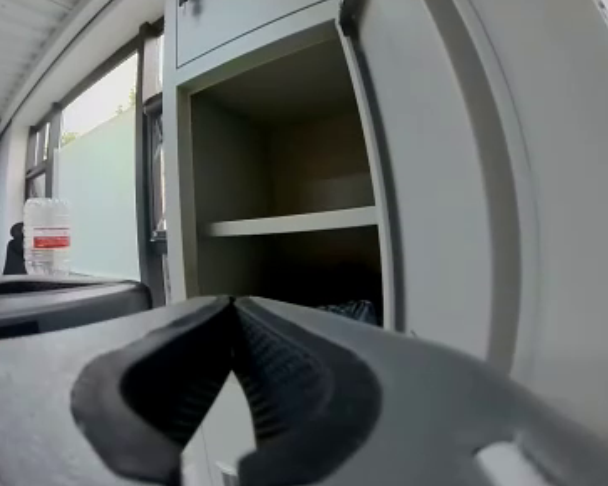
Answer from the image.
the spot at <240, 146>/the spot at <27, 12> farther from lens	The spot at <27, 12>.
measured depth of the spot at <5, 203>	179 cm.
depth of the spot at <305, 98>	46 cm.
